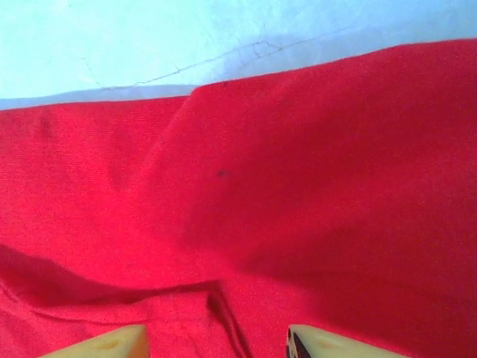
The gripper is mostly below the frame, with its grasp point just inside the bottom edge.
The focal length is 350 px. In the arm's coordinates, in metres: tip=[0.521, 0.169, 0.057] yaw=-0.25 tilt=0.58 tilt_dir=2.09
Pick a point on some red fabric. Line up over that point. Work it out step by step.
Red fabric: at (286, 176)
Spot straight below the gripper: (247, 314)
Offset right in the image ≈ 0.014 m
Offset up in the image ≈ 0.045 m
Image right, in the arm's axes = (cos(yaw), sin(yaw)) = (cos(-0.25), sin(-0.25)) = (0.969, -0.247)
Image up, in the arm's axes = (-sin(yaw), cos(yaw)) = (0.247, 0.969)
Move = offset right × image right + offset up × image up = 0.014 × (0.969, -0.247) + 0.045 × (0.247, 0.969) = (0.025, 0.040) m
Goal = tip + move = (0.521, 0.169) + (0.025, 0.040) = (0.546, 0.209) m
Length of the move = √(0.025² + 0.040²) = 0.047 m
Lined up to begin with (within 0.02 m)? 0.047 ≥ 0.02, so no
